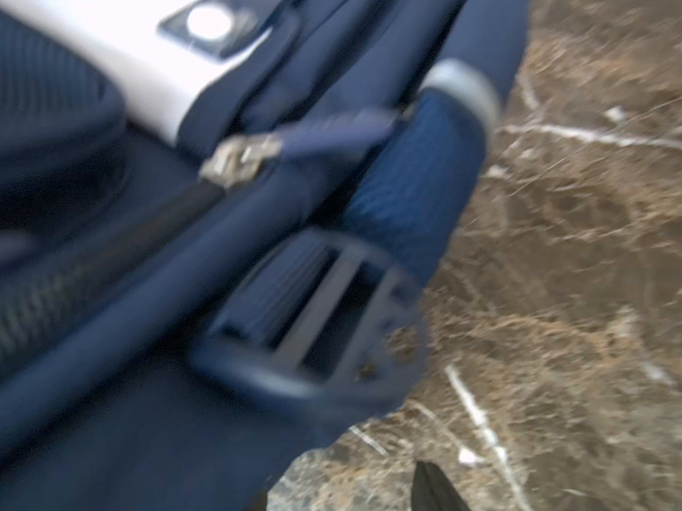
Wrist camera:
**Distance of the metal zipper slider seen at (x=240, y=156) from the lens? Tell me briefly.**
Its depth is about 7.3 centimeters.

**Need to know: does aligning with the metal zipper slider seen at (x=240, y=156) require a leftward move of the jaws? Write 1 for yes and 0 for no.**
1

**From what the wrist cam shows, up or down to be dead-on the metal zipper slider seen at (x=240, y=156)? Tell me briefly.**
Move up in the image.

